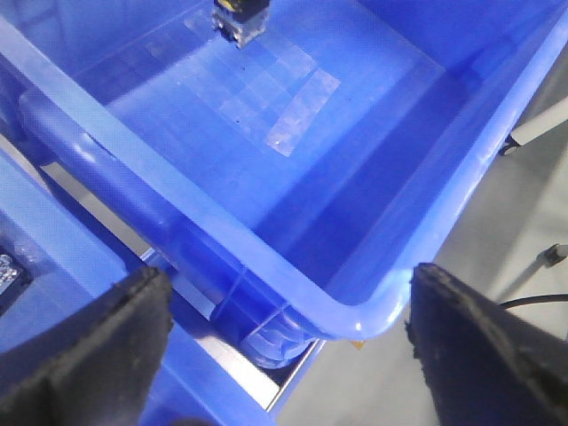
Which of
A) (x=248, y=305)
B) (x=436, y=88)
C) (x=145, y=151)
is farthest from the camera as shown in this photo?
(x=436, y=88)

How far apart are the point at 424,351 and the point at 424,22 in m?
0.500

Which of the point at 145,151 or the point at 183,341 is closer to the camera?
the point at 183,341

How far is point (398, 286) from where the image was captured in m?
0.218

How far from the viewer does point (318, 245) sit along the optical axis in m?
0.405

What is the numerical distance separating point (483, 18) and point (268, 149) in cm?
27.9

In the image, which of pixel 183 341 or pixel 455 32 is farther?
pixel 455 32

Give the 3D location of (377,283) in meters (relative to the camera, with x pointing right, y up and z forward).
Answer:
(0.047, -0.045, 0.223)

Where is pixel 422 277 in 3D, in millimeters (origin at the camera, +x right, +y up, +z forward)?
(33, -20, 106)

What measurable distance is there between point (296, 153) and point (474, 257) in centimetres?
138.3

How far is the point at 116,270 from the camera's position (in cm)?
19.6

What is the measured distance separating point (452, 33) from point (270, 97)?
0.765 ft

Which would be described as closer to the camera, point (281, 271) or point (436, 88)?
point (281, 271)

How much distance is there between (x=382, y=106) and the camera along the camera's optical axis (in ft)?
1.637

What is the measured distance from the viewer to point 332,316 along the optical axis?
0.677ft

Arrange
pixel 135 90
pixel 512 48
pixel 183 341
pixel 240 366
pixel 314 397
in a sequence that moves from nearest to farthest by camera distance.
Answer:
1. pixel 183 341
2. pixel 240 366
3. pixel 135 90
4. pixel 512 48
5. pixel 314 397

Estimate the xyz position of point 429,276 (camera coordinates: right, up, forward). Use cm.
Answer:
(3.4, -1.9, 10.4)

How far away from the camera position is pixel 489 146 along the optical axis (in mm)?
283

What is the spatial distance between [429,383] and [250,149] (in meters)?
0.335

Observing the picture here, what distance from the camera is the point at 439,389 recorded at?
0.324ft

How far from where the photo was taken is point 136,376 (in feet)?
0.313

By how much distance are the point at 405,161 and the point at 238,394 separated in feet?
1.141

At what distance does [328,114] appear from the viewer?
47.1cm
